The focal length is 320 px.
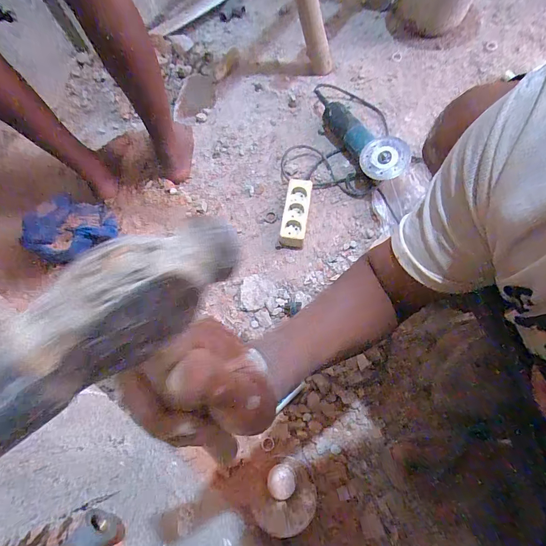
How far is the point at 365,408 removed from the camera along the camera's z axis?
2.000 ft

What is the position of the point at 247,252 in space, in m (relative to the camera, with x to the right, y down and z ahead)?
(-0.059, -0.046, 0.737)

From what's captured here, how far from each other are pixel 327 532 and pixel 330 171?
2.397 ft

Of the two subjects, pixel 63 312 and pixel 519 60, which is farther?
pixel 519 60

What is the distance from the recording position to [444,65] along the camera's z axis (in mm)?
913

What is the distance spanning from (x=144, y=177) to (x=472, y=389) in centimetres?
85.0

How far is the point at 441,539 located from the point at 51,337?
0.668 meters

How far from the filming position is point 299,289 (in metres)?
0.702

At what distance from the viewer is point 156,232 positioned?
786 mm

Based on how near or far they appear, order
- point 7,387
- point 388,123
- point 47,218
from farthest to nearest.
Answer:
point 388,123 > point 47,218 > point 7,387

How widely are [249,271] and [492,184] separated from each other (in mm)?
534

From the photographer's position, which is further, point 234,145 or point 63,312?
point 234,145

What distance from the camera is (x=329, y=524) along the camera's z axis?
21.20 inches

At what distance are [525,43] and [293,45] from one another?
65.6cm

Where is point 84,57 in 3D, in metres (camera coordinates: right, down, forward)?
(-0.521, -0.595, 0.895)

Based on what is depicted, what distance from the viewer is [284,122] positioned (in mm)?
874

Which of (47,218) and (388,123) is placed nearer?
(47,218)

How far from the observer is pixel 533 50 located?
2.981 ft

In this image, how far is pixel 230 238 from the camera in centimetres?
75.7

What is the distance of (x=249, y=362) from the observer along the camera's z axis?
0.639 feet

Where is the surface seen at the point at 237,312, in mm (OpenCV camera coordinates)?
(-76, 83, 688)

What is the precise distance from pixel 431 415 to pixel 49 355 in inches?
25.39

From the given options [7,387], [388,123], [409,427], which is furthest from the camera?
[388,123]
